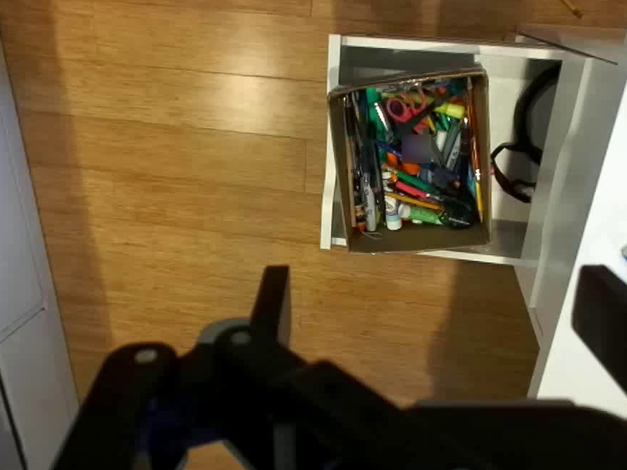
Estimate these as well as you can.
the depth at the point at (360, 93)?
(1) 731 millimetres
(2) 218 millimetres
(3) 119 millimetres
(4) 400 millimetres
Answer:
(1)
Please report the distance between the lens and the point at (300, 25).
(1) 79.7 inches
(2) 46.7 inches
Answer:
(2)
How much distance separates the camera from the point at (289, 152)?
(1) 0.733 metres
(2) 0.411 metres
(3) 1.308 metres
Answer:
(3)
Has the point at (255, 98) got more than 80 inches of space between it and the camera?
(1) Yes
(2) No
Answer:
(2)
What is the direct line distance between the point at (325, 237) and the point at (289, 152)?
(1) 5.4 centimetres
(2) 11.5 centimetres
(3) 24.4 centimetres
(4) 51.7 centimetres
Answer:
(4)
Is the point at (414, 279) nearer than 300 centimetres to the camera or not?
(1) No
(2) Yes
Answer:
(2)
